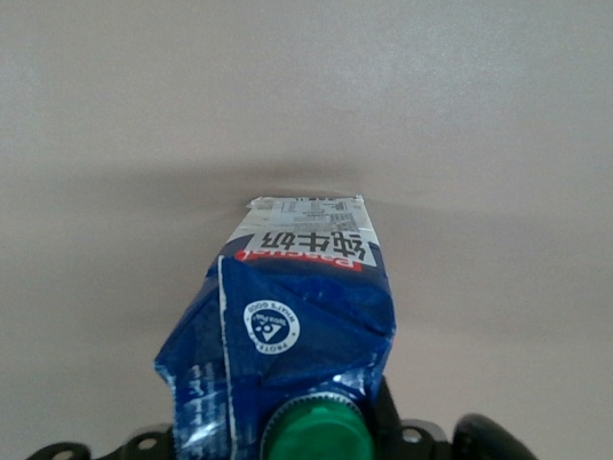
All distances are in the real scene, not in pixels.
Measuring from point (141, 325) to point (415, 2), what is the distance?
287 mm

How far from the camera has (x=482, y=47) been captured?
27.0cm

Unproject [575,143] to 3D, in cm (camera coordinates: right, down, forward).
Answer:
(17.6, -5.6, 28.1)

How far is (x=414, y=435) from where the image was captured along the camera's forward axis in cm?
11.2

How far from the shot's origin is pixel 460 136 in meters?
0.28

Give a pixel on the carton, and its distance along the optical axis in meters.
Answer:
[299,324], 0.127 meters

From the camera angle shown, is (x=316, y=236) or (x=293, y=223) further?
(x=293, y=223)

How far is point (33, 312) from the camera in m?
0.33

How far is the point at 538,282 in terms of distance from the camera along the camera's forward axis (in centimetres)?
30.4

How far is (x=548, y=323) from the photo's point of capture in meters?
0.31

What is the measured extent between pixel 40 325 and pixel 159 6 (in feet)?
0.79

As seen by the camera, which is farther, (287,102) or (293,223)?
(287,102)

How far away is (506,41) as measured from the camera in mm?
269

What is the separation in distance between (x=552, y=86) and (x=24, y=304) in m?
0.39

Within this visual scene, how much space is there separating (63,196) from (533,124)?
0.32 m

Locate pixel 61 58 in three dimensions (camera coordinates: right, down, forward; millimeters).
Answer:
(-155, -108, 285)

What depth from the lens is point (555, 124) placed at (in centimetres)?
27.9

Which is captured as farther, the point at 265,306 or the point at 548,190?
the point at 548,190
